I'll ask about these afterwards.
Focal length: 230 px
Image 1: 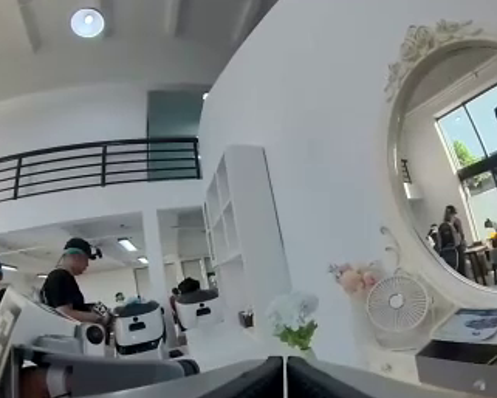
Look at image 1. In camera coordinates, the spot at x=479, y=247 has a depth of 0.38 m.
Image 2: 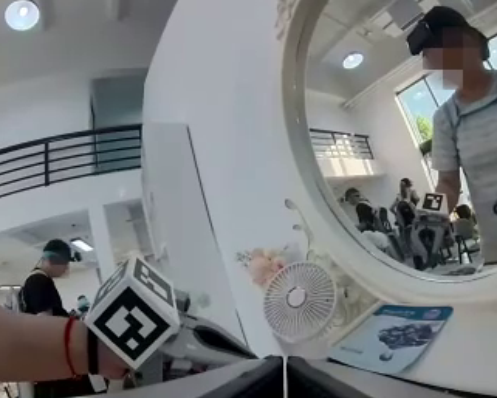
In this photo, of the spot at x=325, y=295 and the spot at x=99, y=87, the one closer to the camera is the spot at x=325, y=295.
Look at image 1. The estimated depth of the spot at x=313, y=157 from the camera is 1.02 m.
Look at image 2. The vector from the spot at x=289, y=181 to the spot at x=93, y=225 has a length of 3.50 m.
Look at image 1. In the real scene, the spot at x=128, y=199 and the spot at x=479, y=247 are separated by 4.06 m, point to point.
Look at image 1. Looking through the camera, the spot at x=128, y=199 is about 3.62 m away.
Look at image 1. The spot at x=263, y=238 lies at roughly 1.32 m from the camera.
